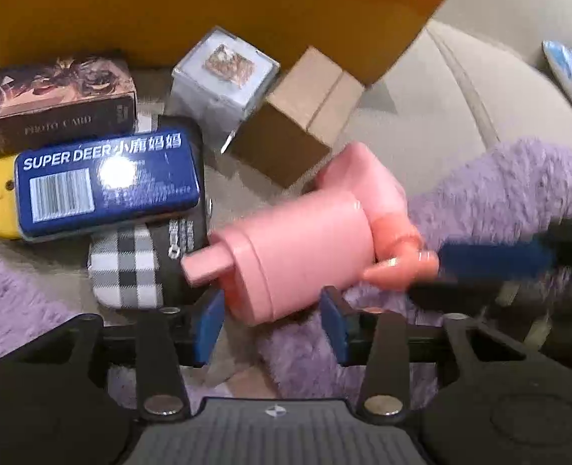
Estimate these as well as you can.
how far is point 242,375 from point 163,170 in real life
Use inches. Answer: around 4.3in
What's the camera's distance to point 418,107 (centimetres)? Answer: around 33.4cm
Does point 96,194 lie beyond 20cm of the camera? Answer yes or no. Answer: no
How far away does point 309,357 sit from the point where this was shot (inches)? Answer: around 7.1in
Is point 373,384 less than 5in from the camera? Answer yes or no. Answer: yes
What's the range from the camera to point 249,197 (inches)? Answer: around 8.8in
